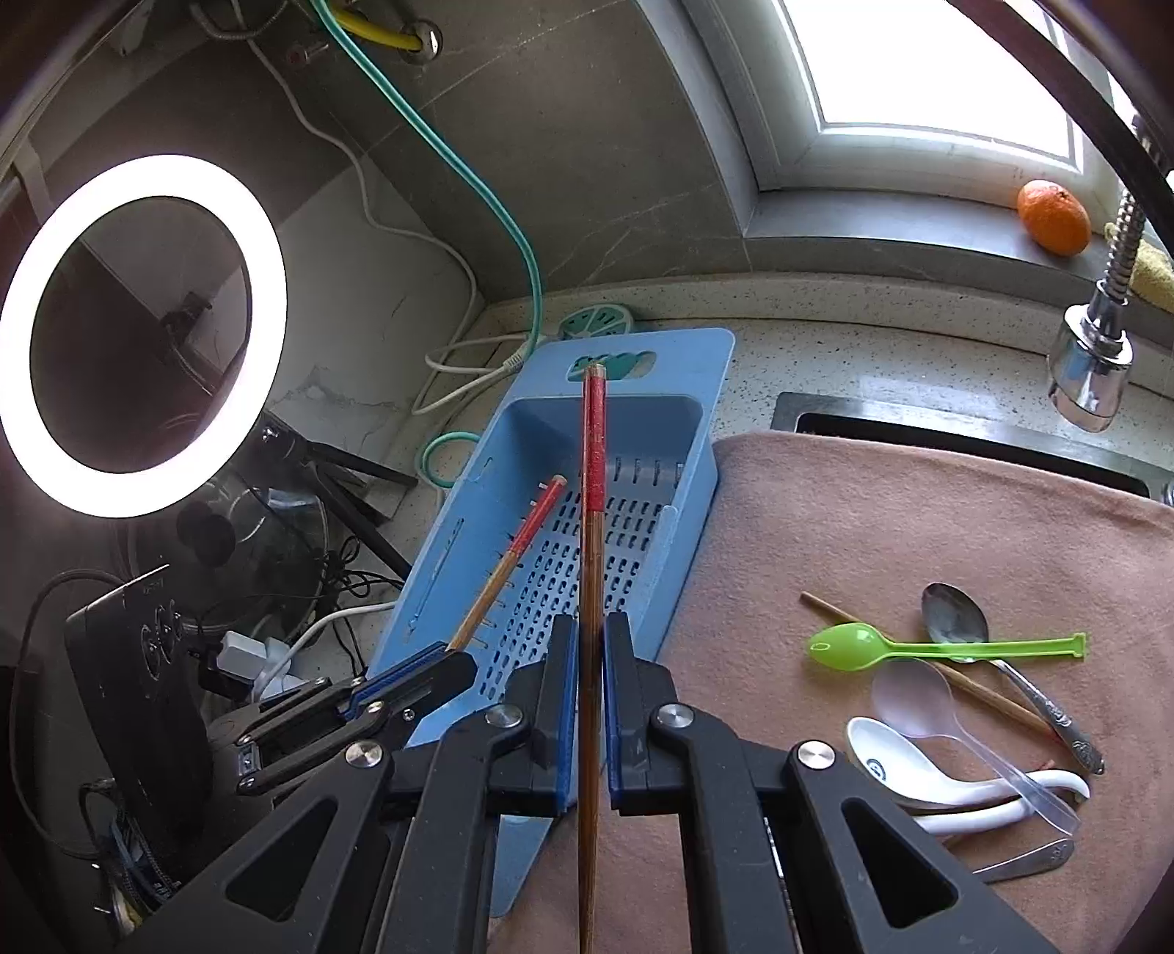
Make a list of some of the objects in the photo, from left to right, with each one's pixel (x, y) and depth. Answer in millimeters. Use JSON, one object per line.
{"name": "blue plastic basket", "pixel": [662, 475], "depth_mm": 340}
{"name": "green plastic spoon", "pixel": [850, 646], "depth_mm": 189}
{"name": "white ceramic spoon", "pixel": [894, 759], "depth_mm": 152}
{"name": "clear plastic spoon", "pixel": [909, 696], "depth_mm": 170}

